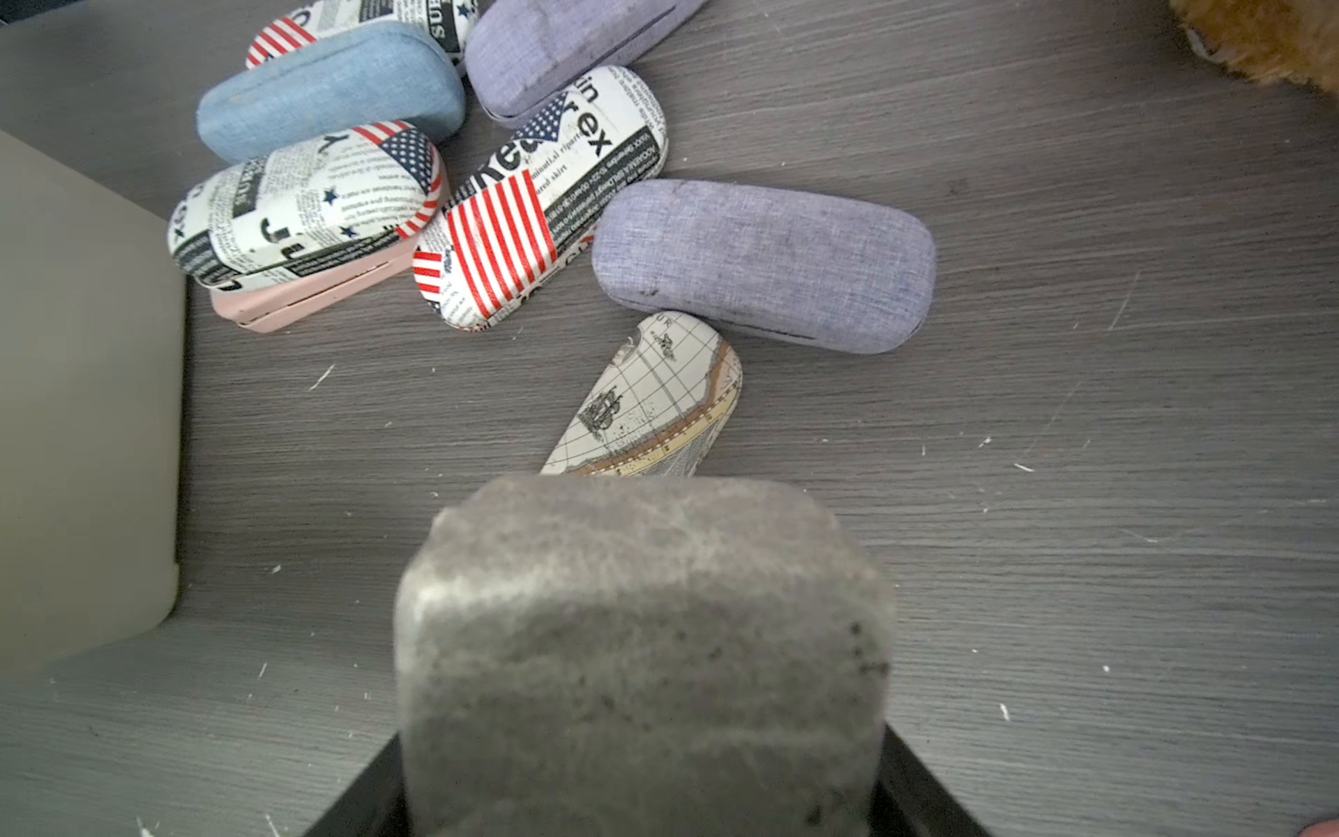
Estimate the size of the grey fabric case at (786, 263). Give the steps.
True size: about 15.4 cm
Edge pixels: (597, 228), (932, 291)
Size in pixels = sqrt((932 - 597)^2 + (291 - 228)^2) = 341 px
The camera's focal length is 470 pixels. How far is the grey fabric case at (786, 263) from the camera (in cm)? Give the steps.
Distance = focal length * true size / size in pixels = 470 * 15.4 / 341 = 21.2 cm
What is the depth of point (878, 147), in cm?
24.0
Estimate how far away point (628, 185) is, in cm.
23.9
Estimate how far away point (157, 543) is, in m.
0.302
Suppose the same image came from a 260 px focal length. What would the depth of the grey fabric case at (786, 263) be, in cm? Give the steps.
Distance = focal length * true size / size in pixels = 260 * 15.4 / 341 = 11.7 cm
